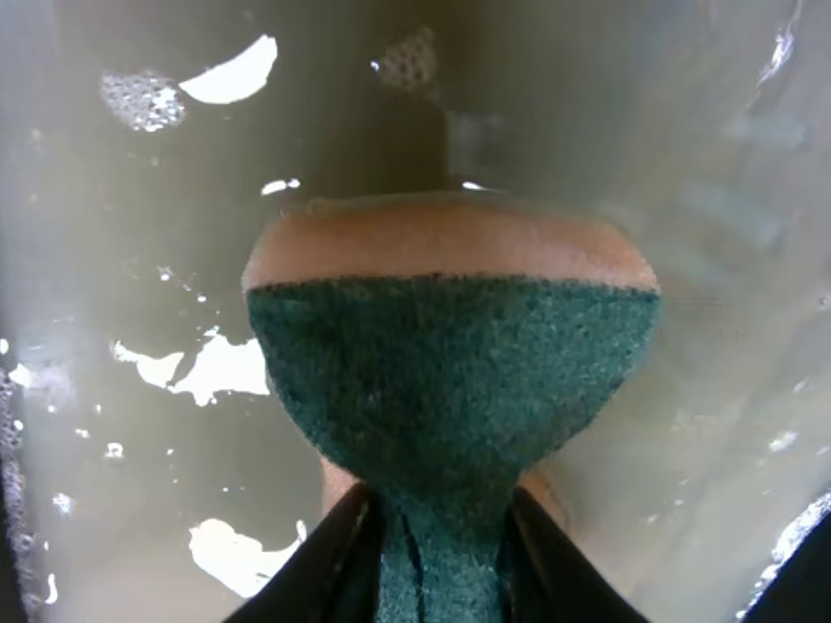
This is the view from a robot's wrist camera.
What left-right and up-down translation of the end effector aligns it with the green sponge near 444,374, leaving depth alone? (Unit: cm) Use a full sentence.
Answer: The end effector points straight at the green sponge near 444,374 after shifting 0.1 cm right and 3.4 cm up.
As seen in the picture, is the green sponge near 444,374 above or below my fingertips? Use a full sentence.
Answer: The green sponge near 444,374 appears above the fingertips in the picture.
